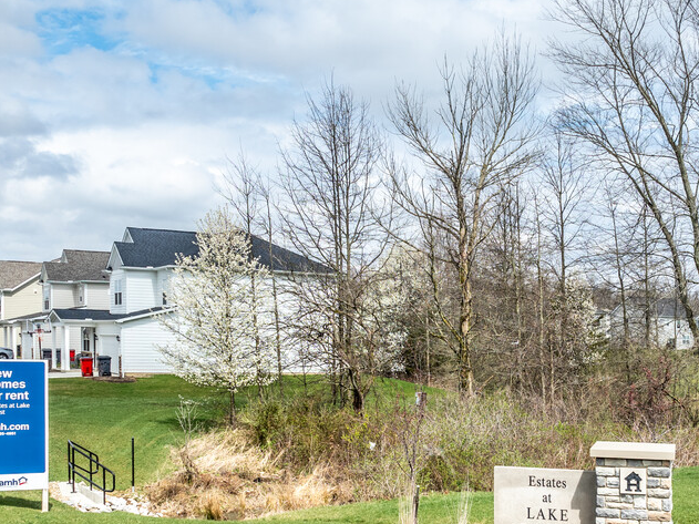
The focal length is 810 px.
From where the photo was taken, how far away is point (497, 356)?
85.9 ft

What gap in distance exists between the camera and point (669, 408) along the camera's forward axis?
2255 centimetres

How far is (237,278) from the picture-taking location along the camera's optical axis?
28347 millimetres

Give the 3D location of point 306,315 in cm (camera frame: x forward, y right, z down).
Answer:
(2380, -127, 157)

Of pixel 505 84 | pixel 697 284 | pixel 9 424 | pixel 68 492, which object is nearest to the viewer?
pixel 9 424

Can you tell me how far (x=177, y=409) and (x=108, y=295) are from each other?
84.6ft

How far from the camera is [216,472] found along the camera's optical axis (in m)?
17.4

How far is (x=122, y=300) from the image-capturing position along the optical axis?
1719 inches

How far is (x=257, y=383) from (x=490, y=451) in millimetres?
12177

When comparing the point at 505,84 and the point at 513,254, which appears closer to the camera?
the point at 505,84

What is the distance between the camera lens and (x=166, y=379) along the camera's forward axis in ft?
128

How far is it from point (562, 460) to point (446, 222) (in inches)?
365

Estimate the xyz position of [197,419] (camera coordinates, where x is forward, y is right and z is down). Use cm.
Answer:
(2607, -491, 510)

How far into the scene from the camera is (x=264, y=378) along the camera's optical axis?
87.5 feet

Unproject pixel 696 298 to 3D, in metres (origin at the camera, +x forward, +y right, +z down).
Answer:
(30.87, 13.01, 1.39)

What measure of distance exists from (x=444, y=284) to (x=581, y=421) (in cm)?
1285

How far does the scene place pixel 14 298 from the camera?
202 feet

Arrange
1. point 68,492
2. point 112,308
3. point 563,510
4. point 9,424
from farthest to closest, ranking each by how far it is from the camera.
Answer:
1. point 112,308
2. point 68,492
3. point 9,424
4. point 563,510

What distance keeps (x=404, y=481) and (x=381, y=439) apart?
2605 mm

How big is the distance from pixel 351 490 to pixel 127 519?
5487mm

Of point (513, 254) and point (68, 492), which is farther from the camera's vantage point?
point (513, 254)

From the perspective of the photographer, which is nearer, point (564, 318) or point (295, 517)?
point (295, 517)

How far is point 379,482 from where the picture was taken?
15.7m
